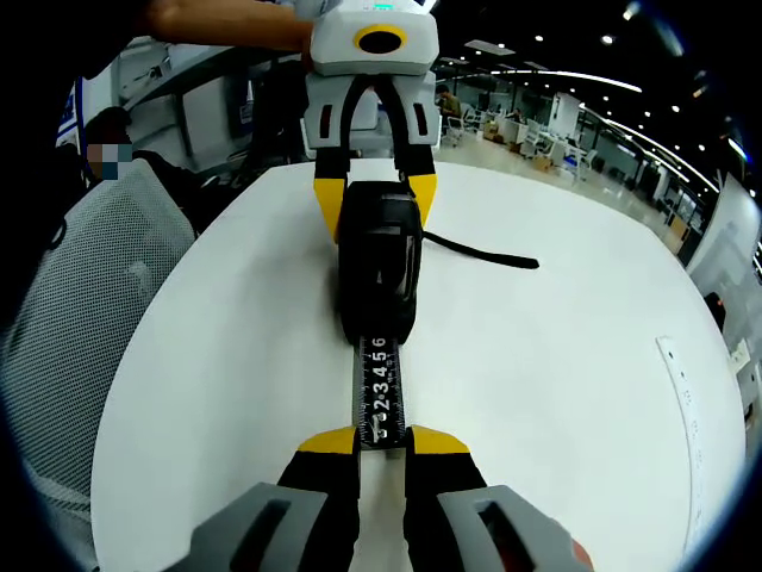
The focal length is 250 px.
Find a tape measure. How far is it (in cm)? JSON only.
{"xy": [382, 410], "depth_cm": 12.2}
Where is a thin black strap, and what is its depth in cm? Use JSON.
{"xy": [501, 259], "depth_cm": 23.3}
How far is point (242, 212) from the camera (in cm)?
30.4
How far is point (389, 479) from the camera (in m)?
0.109
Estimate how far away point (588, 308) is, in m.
0.196
